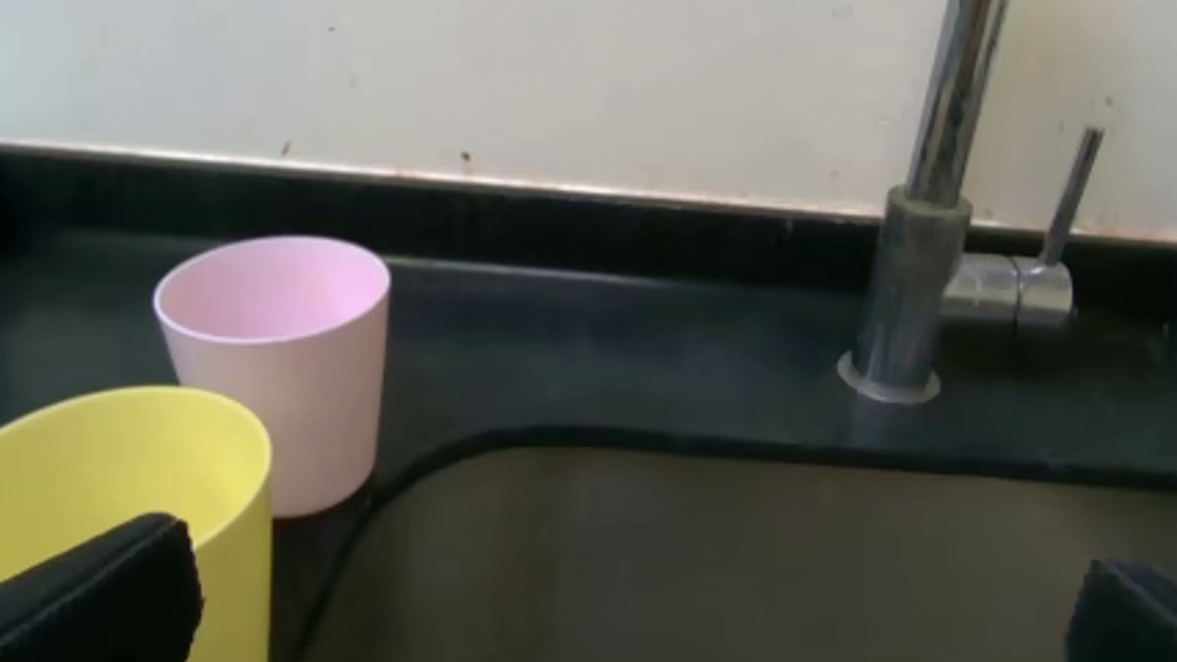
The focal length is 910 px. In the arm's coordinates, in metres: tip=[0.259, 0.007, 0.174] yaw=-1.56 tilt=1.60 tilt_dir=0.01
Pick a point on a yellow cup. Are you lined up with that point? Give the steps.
Yellow cup: pixel (136, 450)
Where the gripper would land if lowered vertically: below the image
Offset right in the image ≈ -0.142 m
Offset up in the image ≈ 0.135 m
Image right, in the arm's axes = (cos(yaw), sin(yaw)) = (cos(-1.56), sin(-1.56)) = (0.011, -1.000)
Image up, in the arm's axes = (-sin(yaw), cos(yaw)) = (1.000, 0.011)
Move = offset right · image right + offset up · image up = -0.142 · (0.011, -1.000) + 0.135 · (1.000, 0.011) = (0.133, 0.143) m
Goal = tip + move = (0.259, 0.007) + (0.133, 0.143) = (0.392, 0.150) m
Distance to move = √(0.133² + 0.143²) = 0.195 m
Lined up (within 0.02 m)? 0.195 ≥ 0.02, so no
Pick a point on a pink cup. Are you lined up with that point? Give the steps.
Pink cup: pixel (271, 304)
Where the gripper would land if lowered vertically: below the image
Offset right in the image ≈ -0.132 m
Offset up in the image ≈ 0.214 m
Image right, in the arm's axes = (cos(yaw), sin(yaw)) = (cos(-1.56), sin(-1.56)) = (0.011, -1.000)
Image up, in the arm's axes = (-sin(yaw), cos(yaw)) = (1.000, 0.011)
Move = offset right · image right + offset up · image up = -0.132 · (0.011, -1.000) + 0.214 · (1.000, 0.011) = (0.213, 0.134) m
Goal = tip + move = (0.259, 0.007) + (0.213, 0.134) = (0.472, 0.141) m
Distance to move = √(0.213² + 0.134²) = 0.252 m
Lined up (within 0.02 m)? 0.252 ≥ 0.02, so no
